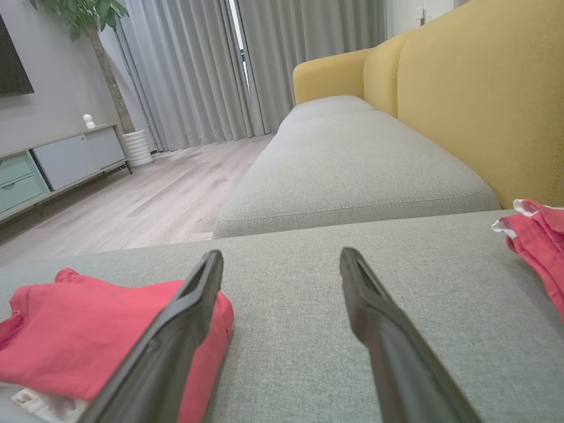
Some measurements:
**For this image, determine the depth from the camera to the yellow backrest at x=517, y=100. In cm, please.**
About 49.0cm.

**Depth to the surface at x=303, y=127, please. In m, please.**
About 1.233m.

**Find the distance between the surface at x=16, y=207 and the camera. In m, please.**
About 1.799m.

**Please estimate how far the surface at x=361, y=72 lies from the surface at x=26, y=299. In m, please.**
About 2.654m.

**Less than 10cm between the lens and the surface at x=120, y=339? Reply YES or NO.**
NO.

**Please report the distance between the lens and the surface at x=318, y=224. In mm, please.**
About 546mm.

